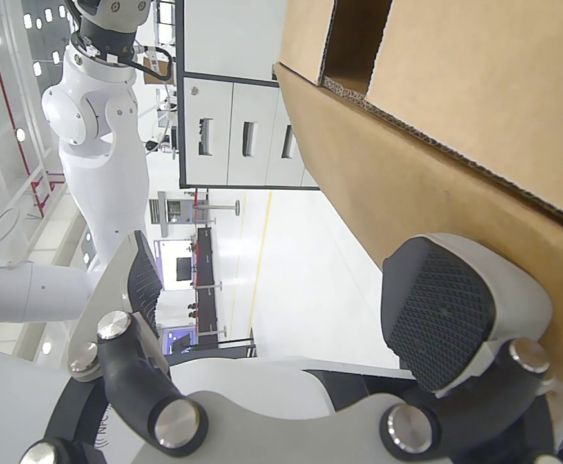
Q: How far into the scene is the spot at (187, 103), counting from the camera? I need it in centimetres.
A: The depth is 86.1 cm.
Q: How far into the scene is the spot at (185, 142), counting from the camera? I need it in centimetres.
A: The depth is 93.7 cm.
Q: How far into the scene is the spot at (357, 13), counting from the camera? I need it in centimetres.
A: The depth is 25.1 cm.
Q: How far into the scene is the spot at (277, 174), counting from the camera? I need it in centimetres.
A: The depth is 108.5 cm.
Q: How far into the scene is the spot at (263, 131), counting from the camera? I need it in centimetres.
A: The depth is 97.1 cm.
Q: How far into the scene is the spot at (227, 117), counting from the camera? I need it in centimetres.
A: The depth is 91.1 cm.
